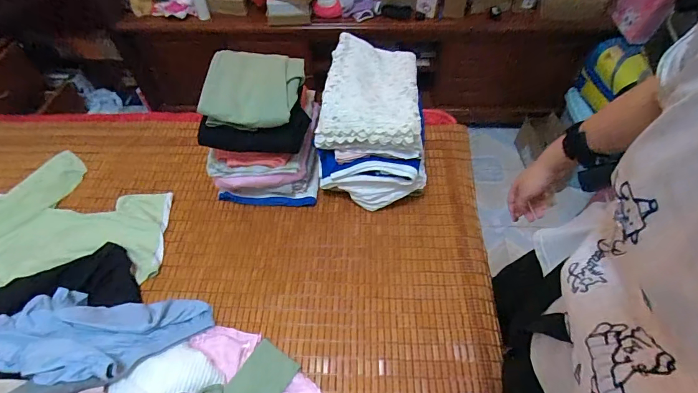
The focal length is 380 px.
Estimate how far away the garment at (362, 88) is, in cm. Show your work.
Endpoints: (355, 36), (355, 151)
Physical span ≈ 28.7 cm
Apparent span = 151 - 36 = 115 px
Distance from the camera = focal length · physical span / apparent span = 380 · 28.7 / 115 = 94.8 cm
